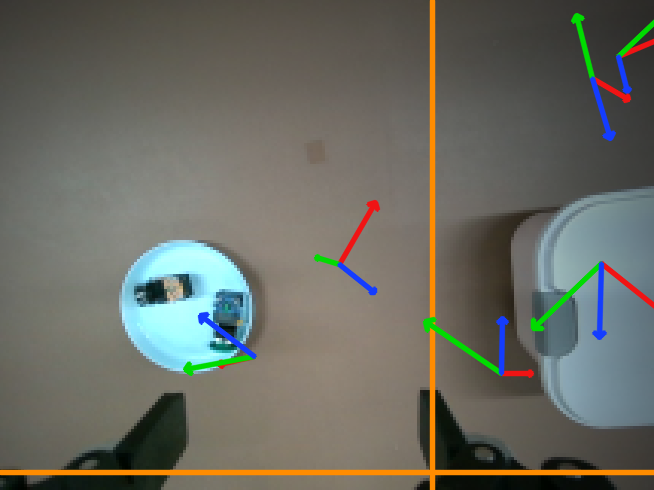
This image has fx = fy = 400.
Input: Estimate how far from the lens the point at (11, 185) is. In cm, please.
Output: approx. 55 cm
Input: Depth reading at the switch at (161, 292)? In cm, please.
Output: approx. 52 cm
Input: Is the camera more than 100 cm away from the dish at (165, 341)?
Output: no
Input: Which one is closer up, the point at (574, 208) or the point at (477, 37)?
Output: the point at (574, 208)
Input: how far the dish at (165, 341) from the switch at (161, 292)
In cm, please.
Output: approx. 8 cm
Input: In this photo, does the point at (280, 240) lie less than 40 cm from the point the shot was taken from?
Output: no
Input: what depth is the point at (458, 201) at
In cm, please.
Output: approx. 52 cm
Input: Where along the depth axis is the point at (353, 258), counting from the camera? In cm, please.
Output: approx. 54 cm
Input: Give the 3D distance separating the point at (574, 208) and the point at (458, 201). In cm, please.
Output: approx. 16 cm
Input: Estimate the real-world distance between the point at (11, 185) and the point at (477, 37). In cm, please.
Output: approx. 66 cm
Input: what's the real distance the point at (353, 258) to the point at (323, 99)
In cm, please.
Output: approx. 21 cm
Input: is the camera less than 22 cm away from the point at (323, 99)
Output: no
